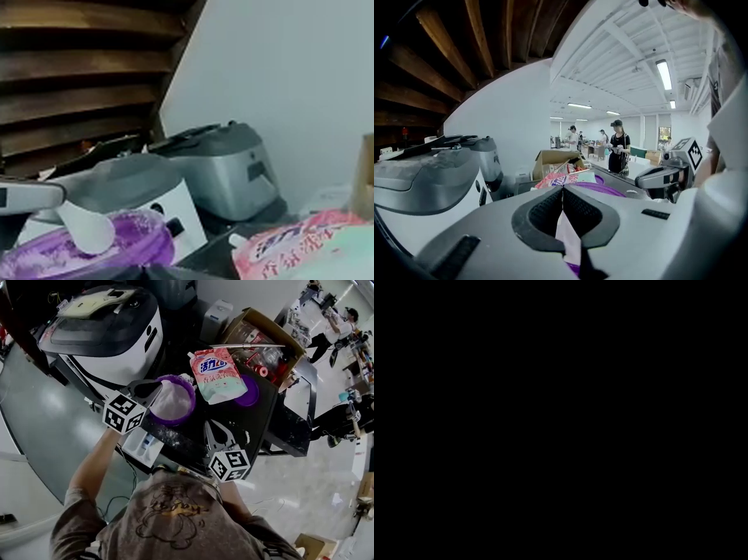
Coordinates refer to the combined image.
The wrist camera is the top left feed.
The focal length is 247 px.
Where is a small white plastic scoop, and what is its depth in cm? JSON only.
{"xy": [81, 228], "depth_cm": 26.2}
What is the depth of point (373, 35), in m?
0.82
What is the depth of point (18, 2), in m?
0.97
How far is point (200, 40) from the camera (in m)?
1.52
